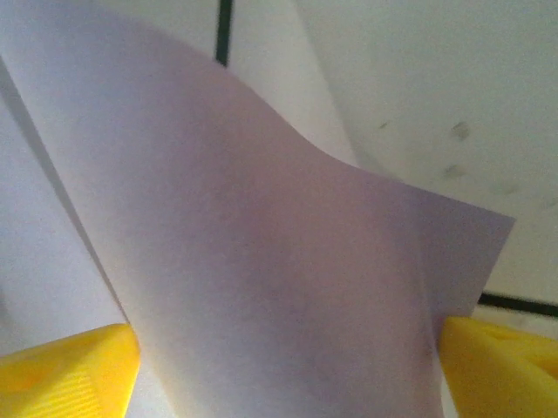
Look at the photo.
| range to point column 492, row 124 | 8.2 cm |
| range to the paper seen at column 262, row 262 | 9.8 cm |
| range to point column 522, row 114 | 8.1 cm |
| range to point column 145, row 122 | 9.7 cm |
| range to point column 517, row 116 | 8.1 cm |
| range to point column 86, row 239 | 10.8 cm |
